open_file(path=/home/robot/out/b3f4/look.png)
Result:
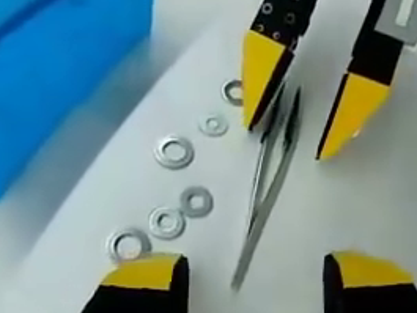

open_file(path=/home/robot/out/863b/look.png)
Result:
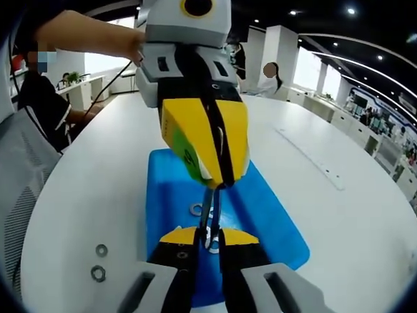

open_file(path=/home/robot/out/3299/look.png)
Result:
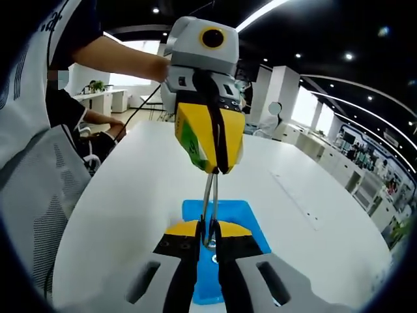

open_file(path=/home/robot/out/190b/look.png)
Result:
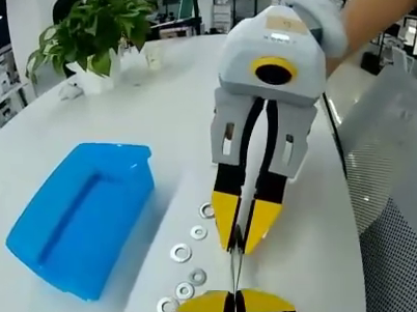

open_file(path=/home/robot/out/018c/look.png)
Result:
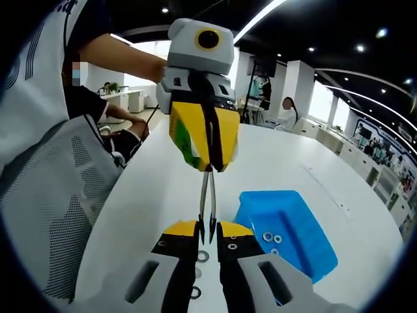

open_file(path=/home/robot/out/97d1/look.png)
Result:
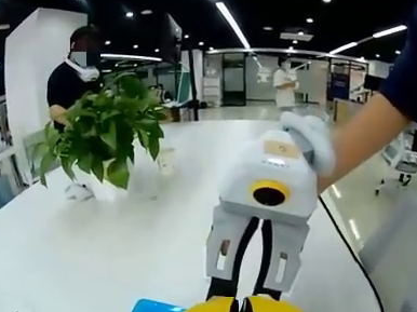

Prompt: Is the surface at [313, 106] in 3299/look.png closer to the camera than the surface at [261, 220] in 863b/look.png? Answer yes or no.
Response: no

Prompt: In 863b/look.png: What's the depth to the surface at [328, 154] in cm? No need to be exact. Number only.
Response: 35

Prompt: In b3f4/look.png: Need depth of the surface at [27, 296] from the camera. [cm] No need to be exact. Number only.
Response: 12

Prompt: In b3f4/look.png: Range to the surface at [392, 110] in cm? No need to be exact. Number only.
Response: 20

